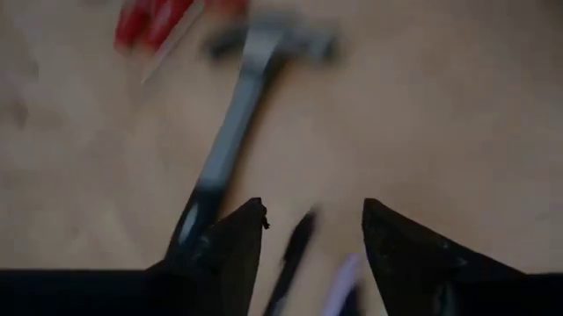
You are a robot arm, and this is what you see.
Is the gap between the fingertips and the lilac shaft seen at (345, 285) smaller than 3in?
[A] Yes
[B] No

[B] No

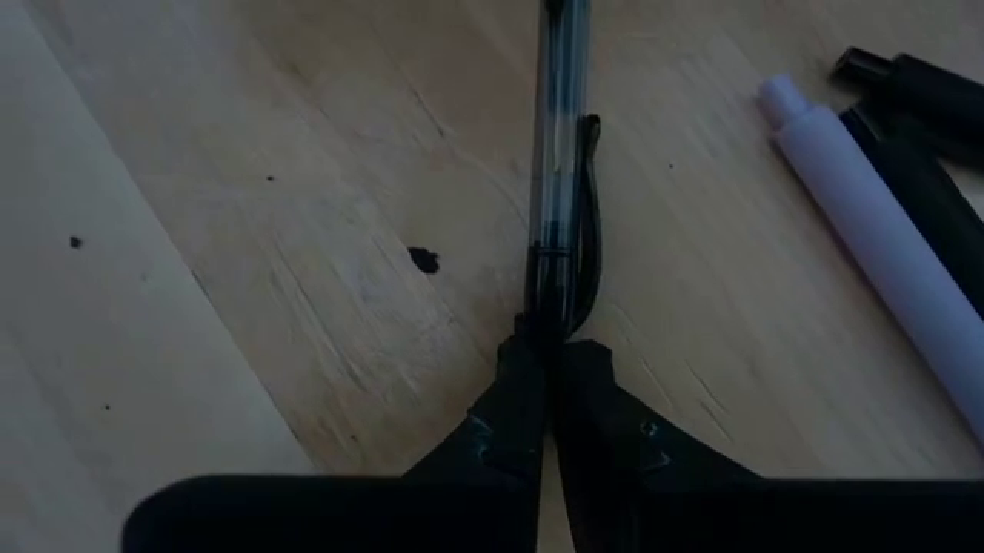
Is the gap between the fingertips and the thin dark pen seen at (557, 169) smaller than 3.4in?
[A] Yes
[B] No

[A] Yes

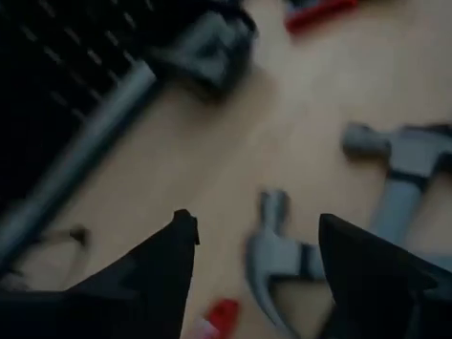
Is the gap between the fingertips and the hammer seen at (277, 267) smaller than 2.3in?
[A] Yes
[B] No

[B] No

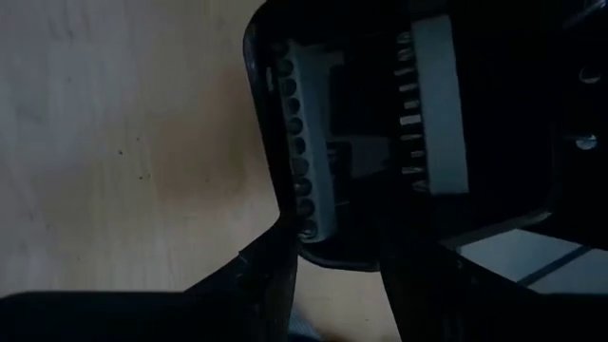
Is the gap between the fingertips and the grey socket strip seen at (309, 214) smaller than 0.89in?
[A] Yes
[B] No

[A] Yes

